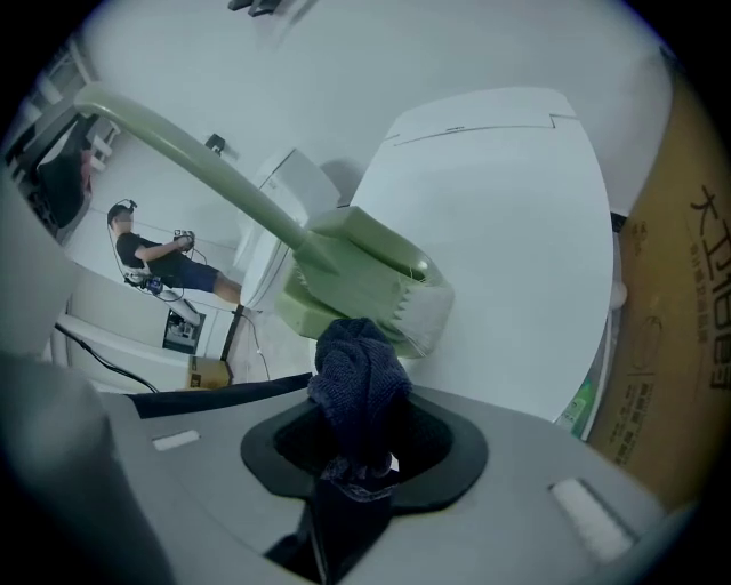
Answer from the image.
<question>What's the length of the vector from the spot at (279, 168) to the spot at (334, 152) in metres?</question>
<answer>Roughly 0.318 m.</answer>
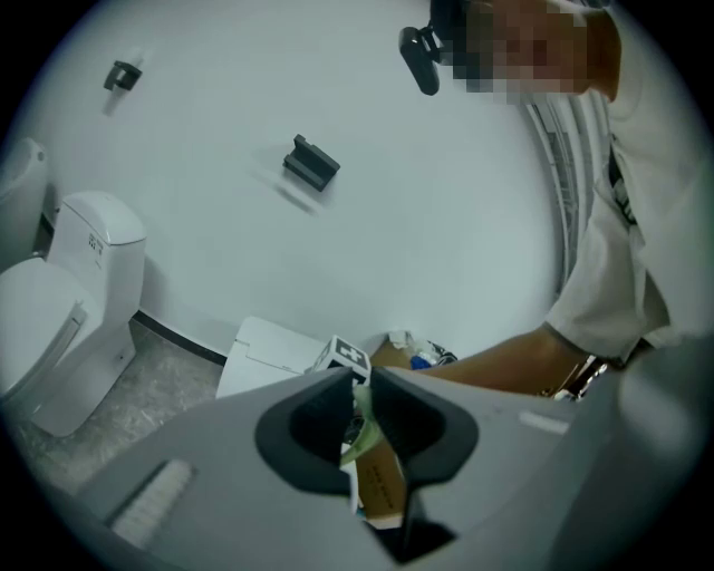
<question>What's the length of the vector from the spot at (291, 263) to the spot at (438, 315) in metres?</question>
<answer>Roughly 0.885 m.</answer>
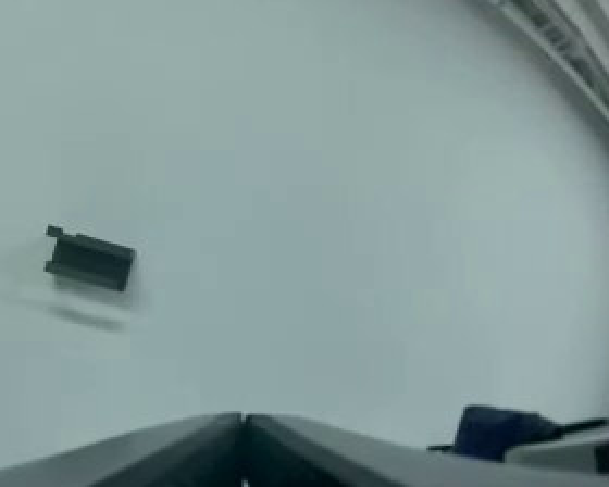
<question>What's the length of the vector from the spot at (288, 398) to the spot at (355, 253) in metres?</question>
<answer>Roughly 0.414 m.</answer>
